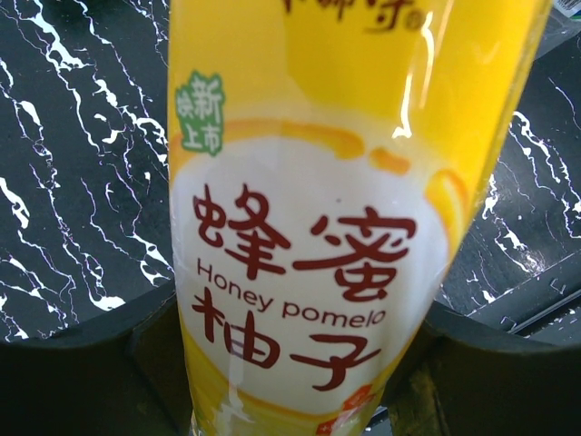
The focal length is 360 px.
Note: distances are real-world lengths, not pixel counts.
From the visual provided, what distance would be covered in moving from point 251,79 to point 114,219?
314 mm

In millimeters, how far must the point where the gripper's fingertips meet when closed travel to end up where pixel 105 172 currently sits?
248

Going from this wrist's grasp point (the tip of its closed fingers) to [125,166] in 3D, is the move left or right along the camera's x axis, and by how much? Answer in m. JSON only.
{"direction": "left", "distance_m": 0.149}

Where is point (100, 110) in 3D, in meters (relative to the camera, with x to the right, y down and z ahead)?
(-0.174, -0.101, 0.319)

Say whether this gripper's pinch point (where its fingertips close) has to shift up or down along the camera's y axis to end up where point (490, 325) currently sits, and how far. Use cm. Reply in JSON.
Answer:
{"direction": "down", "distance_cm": 7.7}

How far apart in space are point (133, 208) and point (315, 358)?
0.980 ft

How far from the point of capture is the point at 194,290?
0.070 metres

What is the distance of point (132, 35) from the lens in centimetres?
31.8

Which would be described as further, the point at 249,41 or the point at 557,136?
the point at 557,136

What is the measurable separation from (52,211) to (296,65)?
0.352m

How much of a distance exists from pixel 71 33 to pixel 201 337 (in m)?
0.363

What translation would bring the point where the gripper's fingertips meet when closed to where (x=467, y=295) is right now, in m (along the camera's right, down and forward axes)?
(0.161, 0.048, 0.170)

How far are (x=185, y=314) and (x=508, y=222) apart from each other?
1.070ft

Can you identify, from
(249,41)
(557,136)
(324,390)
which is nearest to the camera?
(249,41)

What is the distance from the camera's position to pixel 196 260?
0.066 m

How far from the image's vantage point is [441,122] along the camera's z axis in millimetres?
49

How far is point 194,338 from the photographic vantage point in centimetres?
7.1

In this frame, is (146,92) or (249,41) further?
(146,92)

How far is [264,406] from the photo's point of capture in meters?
0.071

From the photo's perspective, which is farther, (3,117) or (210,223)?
(3,117)

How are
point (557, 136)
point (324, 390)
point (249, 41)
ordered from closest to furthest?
point (249, 41) → point (324, 390) → point (557, 136)

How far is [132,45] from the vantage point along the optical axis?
12.51 inches

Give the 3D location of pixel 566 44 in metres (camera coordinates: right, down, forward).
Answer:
(0.246, -0.158, 0.314)

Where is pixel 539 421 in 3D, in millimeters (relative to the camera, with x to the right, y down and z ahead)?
(21, 17, 29)

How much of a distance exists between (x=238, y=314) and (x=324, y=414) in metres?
0.028

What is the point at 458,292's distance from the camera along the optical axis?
0.320 meters

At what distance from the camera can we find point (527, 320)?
0.324 m
